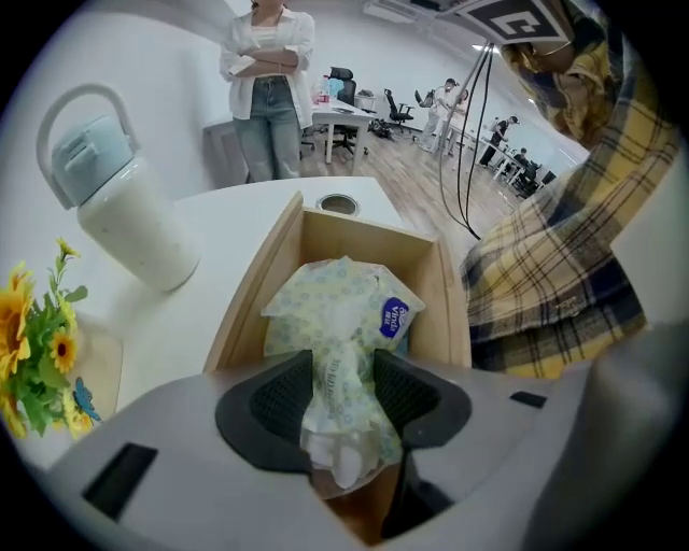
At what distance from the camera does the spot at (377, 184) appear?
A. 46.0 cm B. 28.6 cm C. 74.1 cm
B

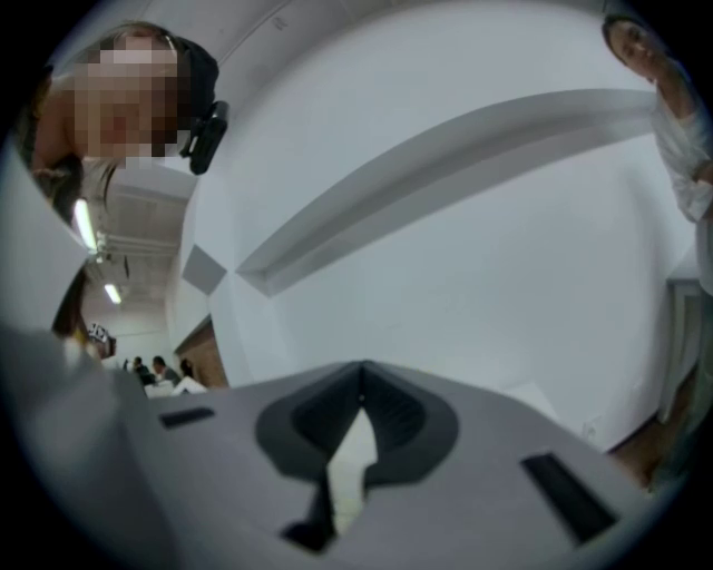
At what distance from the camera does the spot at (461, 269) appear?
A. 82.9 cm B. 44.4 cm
B

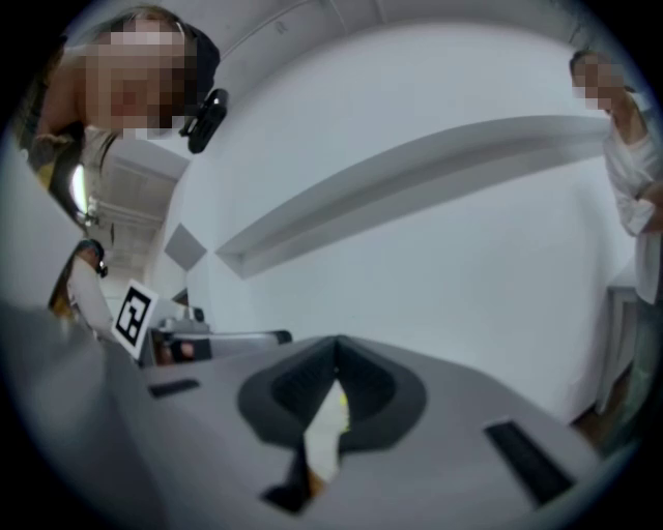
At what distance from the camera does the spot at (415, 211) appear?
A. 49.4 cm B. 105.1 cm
A

